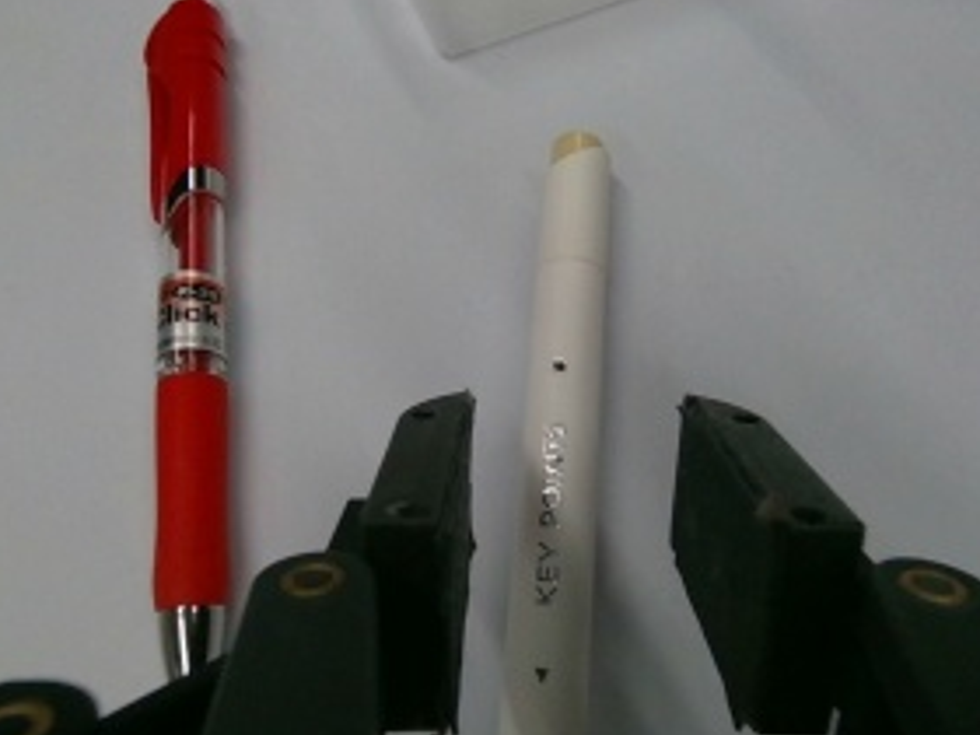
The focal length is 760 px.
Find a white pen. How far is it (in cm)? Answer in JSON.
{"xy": [547, 610], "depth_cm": 11.1}
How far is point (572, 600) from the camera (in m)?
0.112
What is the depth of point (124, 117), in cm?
16.0
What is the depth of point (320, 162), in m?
0.154
